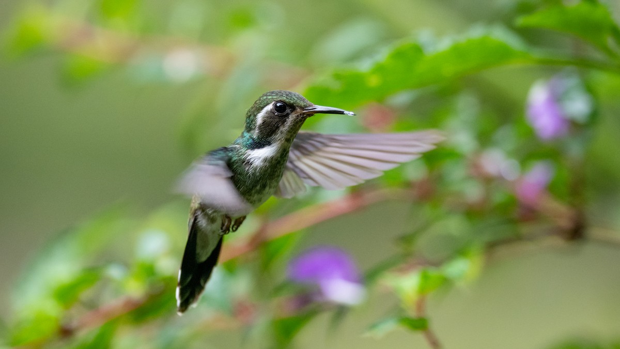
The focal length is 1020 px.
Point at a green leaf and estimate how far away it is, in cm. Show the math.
Location: (419, 67)
Opposite edges: (306, 95), (521, 43)
Size in the image = sqrt((521 - 306)^2 + (95 - 43)^2) = 221 px
Physical size ≈ 7.0 cm
Distance = focal length * physical size / size in the image = 1020 * 7.0 / 221 = 32.3 cm
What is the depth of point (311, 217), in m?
0.394
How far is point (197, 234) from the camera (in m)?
0.316
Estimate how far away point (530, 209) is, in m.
0.397
